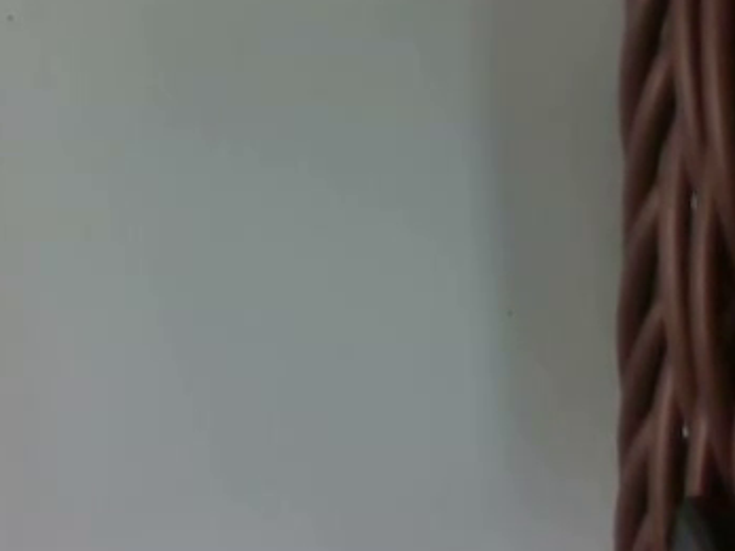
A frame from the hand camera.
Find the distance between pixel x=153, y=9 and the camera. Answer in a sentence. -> From where the picture was taken, pixel x=153, y=9 is about 10.0 inches away.
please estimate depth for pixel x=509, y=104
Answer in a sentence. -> Seen from the camera, pixel x=509, y=104 lies at a depth of 11.6 inches.
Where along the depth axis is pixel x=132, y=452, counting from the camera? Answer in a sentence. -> Pixel x=132, y=452 lies at roughly 10.7 inches from the camera.
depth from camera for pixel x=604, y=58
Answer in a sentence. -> Looking through the camera, pixel x=604, y=58 is about 11.9 inches away.
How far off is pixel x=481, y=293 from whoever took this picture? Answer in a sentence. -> The estimated depth of pixel x=481, y=293 from the camera is 11.9 inches.
